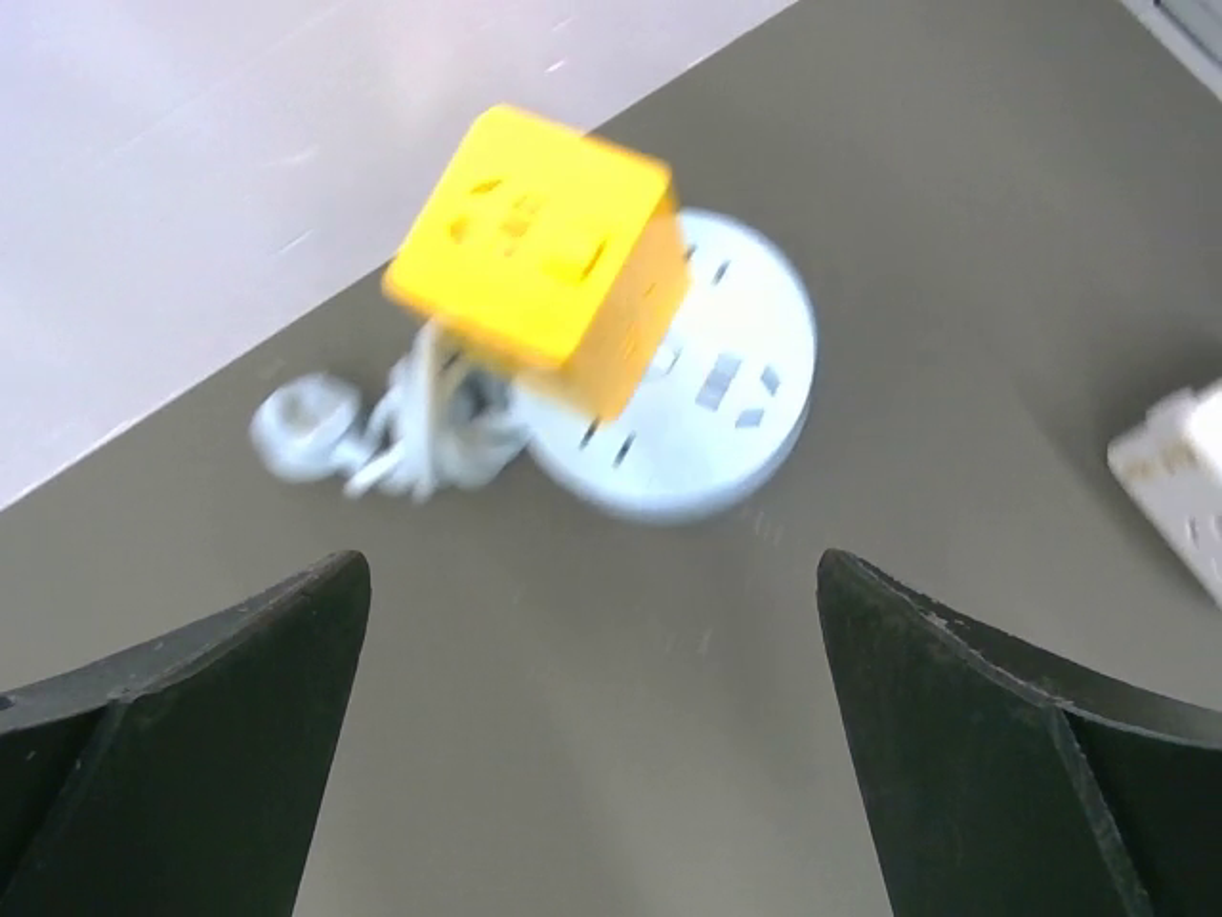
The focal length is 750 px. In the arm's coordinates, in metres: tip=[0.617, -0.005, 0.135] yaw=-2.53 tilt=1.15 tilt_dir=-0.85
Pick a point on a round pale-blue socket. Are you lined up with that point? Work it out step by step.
Round pale-blue socket: pixel (716, 411)
Going straight down, the gripper lands at: (676, 607)
Error right in the image ≈ 0.019 m
Error up in the image ≈ 0.056 m
Image right, in the arm's axes = (cos(yaw), sin(yaw)) = (cos(-2.53), sin(-2.53)) = (-0.819, -0.574)
Image up, in the arm's axes = (-sin(yaw), cos(yaw)) = (0.574, -0.819)
Move = error right × image right + error up × image up = 0.019 × (-0.819, -0.574) + 0.056 × (0.574, -0.819) = (0.017, -0.057) m
New position = tip + move = (0.617, -0.005) + (0.017, -0.057) = (0.634, -0.062) m
Distance to move = √(0.017² + (-0.057)²) = 0.059 m
Lined up (within 0.02 m)? 0.059 ≥ 0.02, so no
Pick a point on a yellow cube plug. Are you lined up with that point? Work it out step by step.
Yellow cube plug: pixel (531, 258)
Going straight down, the gripper lands at: (676, 607)
Error right in the image ≈ -0.020 m
Error up in the image ≈ 0.079 m
Image right, in the arm's axes = (cos(yaw), sin(yaw)) = (cos(-2.53), sin(-2.53)) = (-0.819, -0.574)
Image up, in the arm's axes = (-sin(yaw), cos(yaw)) = (0.574, -0.819)
Move = error right × image right + error up × image up = -0.020 × (-0.819, -0.574) + 0.079 × (0.574, -0.819) = (0.062, -0.053) m
New position = tip + move = (0.617, -0.005) + (0.062, -0.053) = (0.679, -0.058) m
Distance to move = √(0.062² + (-0.053)²) = 0.082 m
Lined up (within 0.02 m)? 0.082 ≥ 0.02, so no
